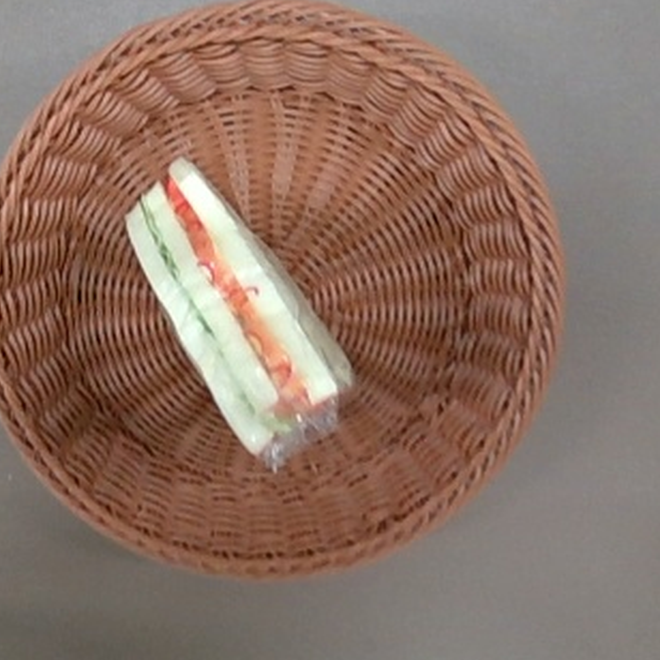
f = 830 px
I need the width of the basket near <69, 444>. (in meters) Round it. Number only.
0.29
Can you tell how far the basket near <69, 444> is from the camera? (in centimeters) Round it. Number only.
45
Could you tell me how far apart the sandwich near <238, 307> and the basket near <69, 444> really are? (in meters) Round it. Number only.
0.14
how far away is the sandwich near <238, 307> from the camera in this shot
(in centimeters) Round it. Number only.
37
